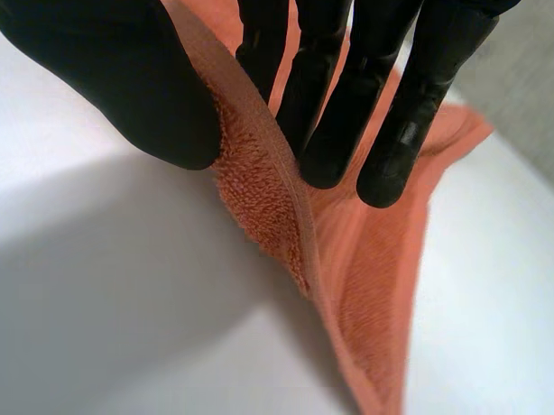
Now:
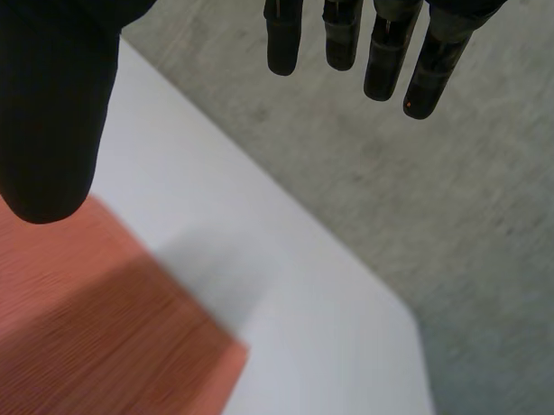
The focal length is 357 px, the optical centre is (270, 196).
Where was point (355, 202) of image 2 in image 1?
out of view
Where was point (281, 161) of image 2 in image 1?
[494, 107]
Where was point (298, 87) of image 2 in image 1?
[536, 22]
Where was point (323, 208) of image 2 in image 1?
[540, 163]
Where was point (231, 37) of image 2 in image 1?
out of view
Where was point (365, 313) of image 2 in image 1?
out of view
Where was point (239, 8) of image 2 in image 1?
out of view
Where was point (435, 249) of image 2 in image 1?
out of view
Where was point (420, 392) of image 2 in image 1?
out of view
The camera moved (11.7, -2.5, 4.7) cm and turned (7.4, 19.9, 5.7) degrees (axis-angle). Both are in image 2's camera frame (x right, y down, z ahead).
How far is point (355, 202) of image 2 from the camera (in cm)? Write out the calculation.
Same point in image 1: out of view, so can't triangulate
Depth: about 61.9 cm
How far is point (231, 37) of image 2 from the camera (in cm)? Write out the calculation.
Same point in image 1: out of view, so can't triangulate
Depth: about 61.3 cm
